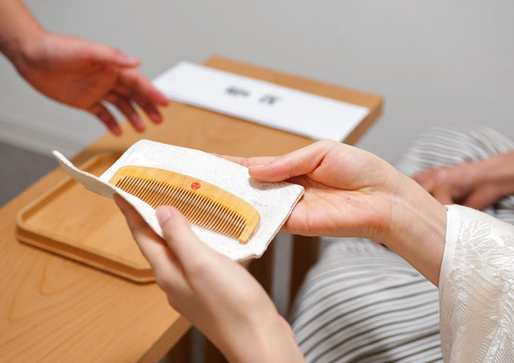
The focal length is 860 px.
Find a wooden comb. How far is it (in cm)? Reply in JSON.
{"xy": [190, 200], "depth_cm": 63.0}
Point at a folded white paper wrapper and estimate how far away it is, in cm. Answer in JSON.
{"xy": [212, 174], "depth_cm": 64.8}
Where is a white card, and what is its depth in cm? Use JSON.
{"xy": [261, 101], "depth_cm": 98.6}
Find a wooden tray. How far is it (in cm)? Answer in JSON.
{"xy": [84, 226], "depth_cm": 76.2}
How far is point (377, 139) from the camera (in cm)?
130.4
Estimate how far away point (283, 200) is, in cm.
64.7
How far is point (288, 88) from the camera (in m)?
1.032
